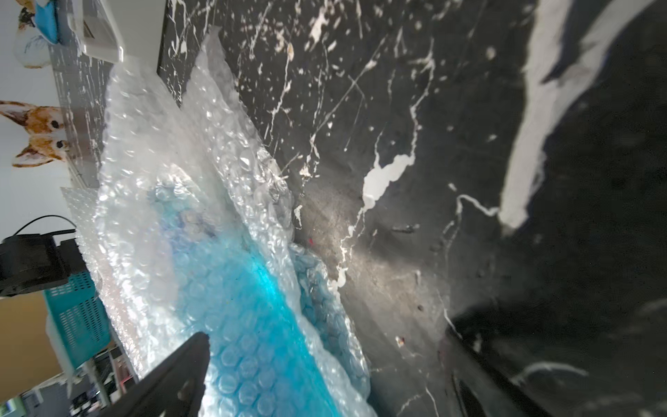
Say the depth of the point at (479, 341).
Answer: approx. 3.5 inches
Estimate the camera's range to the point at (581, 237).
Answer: approx. 2.6 inches
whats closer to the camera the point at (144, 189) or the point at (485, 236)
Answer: the point at (485, 236)
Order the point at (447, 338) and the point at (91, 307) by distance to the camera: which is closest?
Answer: the point at (447, 338)
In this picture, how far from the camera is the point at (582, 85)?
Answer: approx. 2.4 inches
